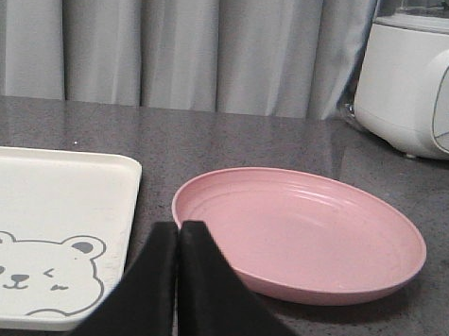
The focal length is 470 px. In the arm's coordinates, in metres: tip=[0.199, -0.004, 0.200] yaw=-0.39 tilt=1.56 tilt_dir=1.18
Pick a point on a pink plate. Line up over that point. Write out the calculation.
Pink plate: pixel (304, 230)
Going straight down, the gripper lands: below the picture
Error right in the picture ≈ 0.120 m
Error up in the picture ≈ 0.246 m
Picture right, in the arm's axes = (cos(yaw), sin(yaw)) = (cos(-0.39), sin(-0.39)) = (0.925, -0.380)
Picture up, in the arm's axes = (-sin(yaw), cos(yaw)) = (0.380, 0.925)
Move = error right × picture right + error up × picture up = 0.120 × (0.925, -0.380) + 0.246 × (0.380, 0.925) = (0.204, 0.182) m
Goal = tip + move = (0.199, -0.004) + (0.204, 0.182) = (0.403, 0.178) m
Distance to move = √(0.204² + 0.182²) = 0.273 m
Lined up already (within 0.02 m)? 0.273 ≥ 0.02, so no
